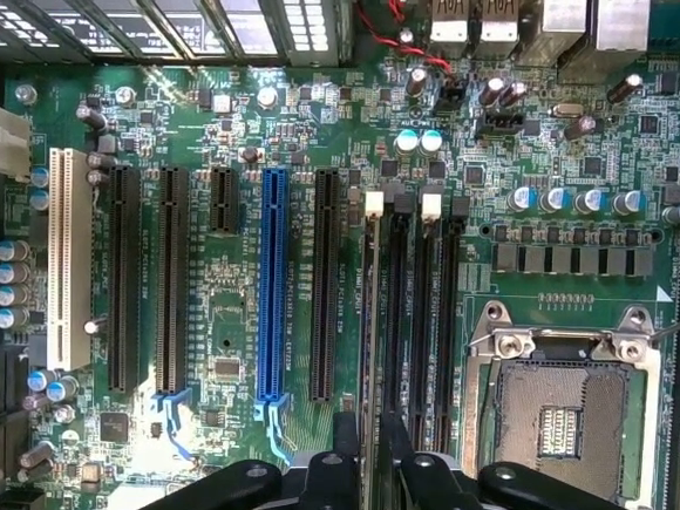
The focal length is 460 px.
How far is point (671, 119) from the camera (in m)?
0.18
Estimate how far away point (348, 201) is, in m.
0.18
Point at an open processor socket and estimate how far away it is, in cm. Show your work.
Location: (562, 410)
Edge pixels: (464, 401), (659, 411)
Apparent span = √((659 - 464)² + (411 - 401)²) = 195 px
Real span ≈ 7.8 cm
Distance from the camera = focal length · real span / apparent span = 460 · 7.8 / 195 = 18.4 cm
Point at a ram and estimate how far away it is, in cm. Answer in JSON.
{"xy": [369, 352], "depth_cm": 18.4}
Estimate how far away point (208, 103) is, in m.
0.18
